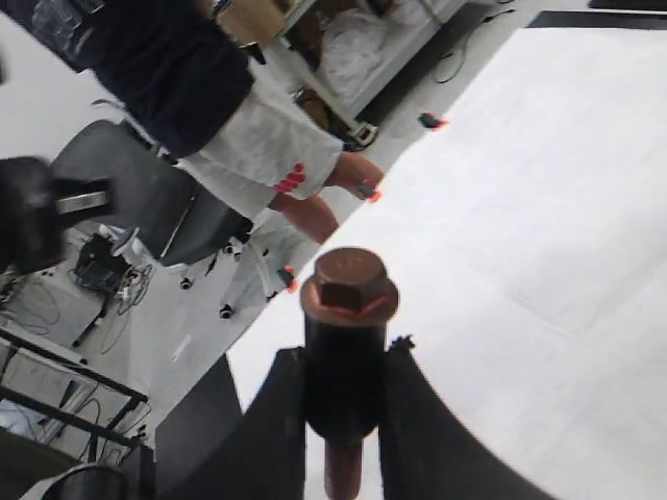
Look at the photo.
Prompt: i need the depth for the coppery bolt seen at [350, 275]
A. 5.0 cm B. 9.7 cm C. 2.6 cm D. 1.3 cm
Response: B.

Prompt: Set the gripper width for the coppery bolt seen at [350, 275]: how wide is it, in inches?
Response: 0.5 in

